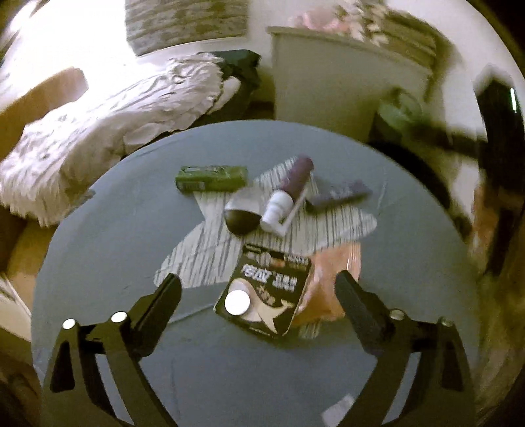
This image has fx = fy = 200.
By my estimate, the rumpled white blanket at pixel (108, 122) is 36.6 cm from the camera.
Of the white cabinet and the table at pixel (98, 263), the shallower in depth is the table.
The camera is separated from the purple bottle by 19.8 cm.
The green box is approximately 3.1 cm in width.
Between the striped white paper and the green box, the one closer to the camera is the striped white paper.
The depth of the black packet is 13.8 cm.
